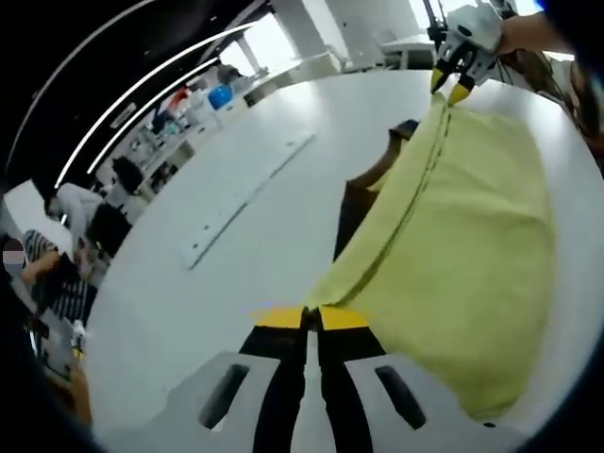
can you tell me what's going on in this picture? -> two grippers with yellow tips are at a yellow-green piece of fabric on a white table, with people and desks in the background.
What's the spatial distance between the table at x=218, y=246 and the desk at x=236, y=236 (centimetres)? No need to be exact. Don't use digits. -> Three centimetres.
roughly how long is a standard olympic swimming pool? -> an olympic swimming pool is 50 metres long.
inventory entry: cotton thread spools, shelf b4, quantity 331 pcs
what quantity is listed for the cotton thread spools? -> 331 pcs
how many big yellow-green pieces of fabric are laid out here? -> there's just one.
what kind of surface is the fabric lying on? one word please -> table
